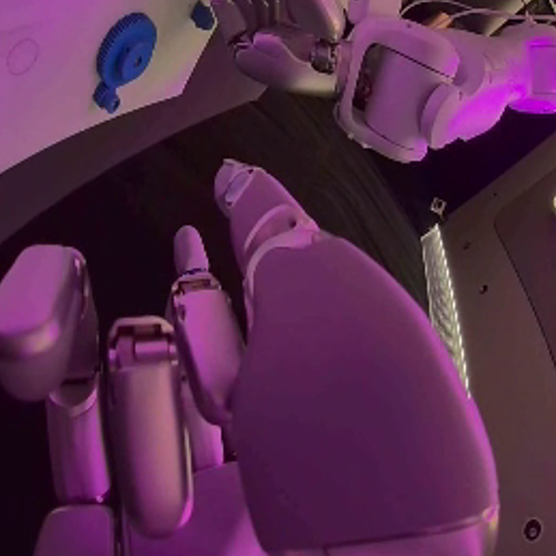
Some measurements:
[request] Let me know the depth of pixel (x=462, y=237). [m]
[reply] The estimated depth of pixel (x=462, y=237) from the camera is 2.497 m.
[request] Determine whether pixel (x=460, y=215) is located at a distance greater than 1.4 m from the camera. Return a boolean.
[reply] true
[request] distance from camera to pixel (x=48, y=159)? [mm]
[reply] Along the camera's viewing axis, pixel (x=48, y=159) is 241 mm out.
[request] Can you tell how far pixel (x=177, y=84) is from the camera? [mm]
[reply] Seen from the camera, pixel (x=177, y=84) lies at a depth of 361 mm.
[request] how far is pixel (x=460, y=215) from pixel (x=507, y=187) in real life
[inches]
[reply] The straight-line distance between pixel (x=507, y=187) and pixel (x=460, y=215) is 22.5 in.
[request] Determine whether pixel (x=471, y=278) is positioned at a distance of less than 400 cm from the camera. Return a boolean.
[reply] true
